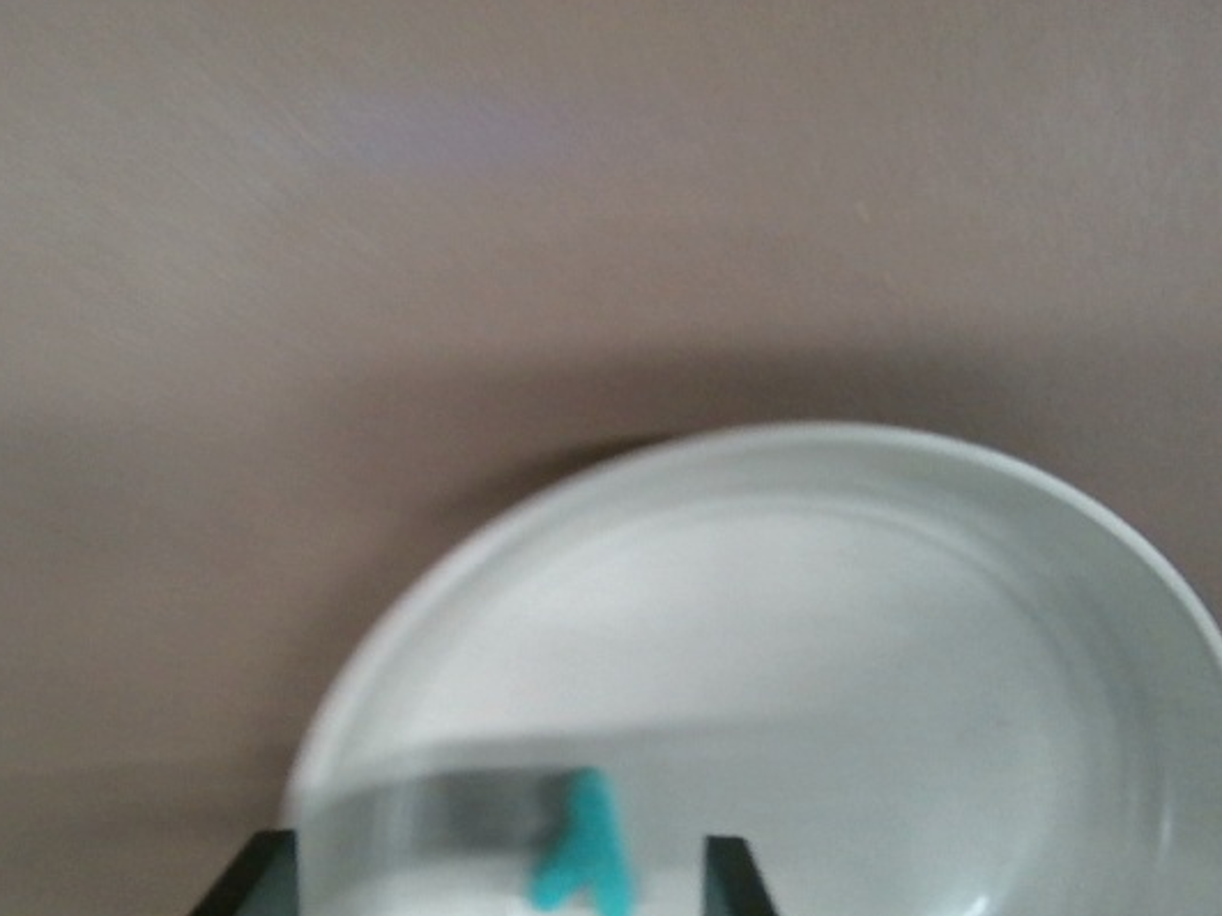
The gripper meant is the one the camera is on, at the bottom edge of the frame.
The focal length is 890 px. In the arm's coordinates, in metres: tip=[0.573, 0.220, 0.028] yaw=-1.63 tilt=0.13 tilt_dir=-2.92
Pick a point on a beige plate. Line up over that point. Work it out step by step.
Beige plate: at (1020, 684)
Where the gripper would land: (508, 794)
Gap right in the image ≈ 0.109 m
Gap up in the image ≈ 0.022 m
Image right, in the arm's axes = (cos(yaw), sin(yaw)) = (cos(-1.63), sin(-1.63)) = (-0.059, -0.998)
Image up, in the arm's axes = (-sin(yaw), cos(yaw)) = (0.998, -0.059)
Move = gap right × image right + gap up × image up = 0.109 × (-0.059, -0.998) + 0.022 × (0.998, -0.059) = (0.016, -0.110) m
Target = tip + move = (0.573, 0.220) + (0.016, -0.110) = (0.589, 0.110) m
Length of the move = √(0.016² + (-0.110)²) = 0.111 m
Lined up before the move (within 0.02 m)? 0.111 ≥ 0.02, so no
